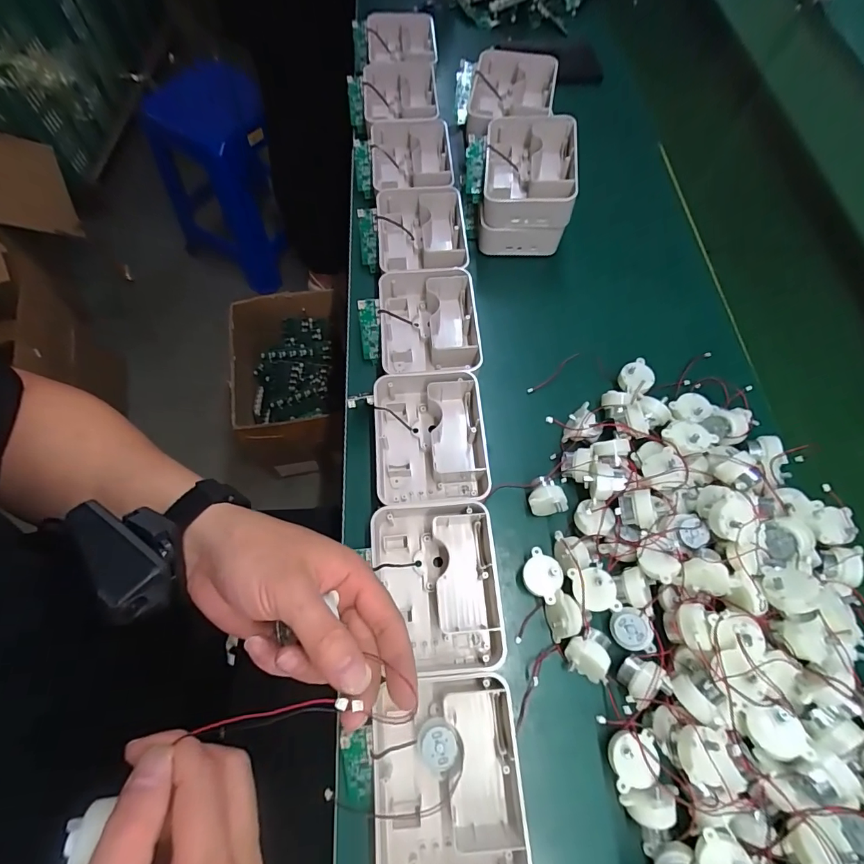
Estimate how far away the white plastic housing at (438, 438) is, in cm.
41.2
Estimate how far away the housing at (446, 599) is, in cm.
36.2
